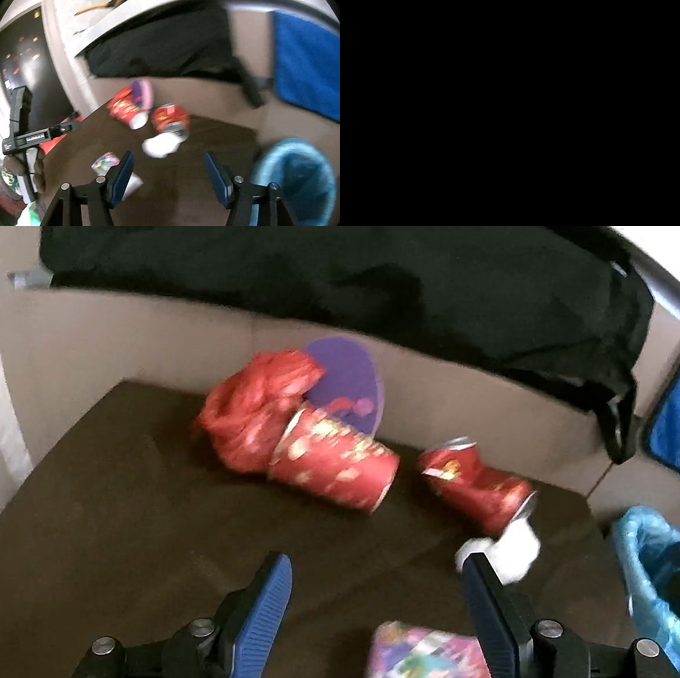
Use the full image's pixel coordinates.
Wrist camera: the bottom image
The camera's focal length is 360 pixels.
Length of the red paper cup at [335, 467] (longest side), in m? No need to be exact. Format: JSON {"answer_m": 0.08}
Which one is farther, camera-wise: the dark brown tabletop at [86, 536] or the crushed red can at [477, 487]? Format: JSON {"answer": "crushed red can"}
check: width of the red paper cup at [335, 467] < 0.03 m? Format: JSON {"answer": false}
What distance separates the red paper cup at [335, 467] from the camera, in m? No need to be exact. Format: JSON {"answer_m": 0.25}
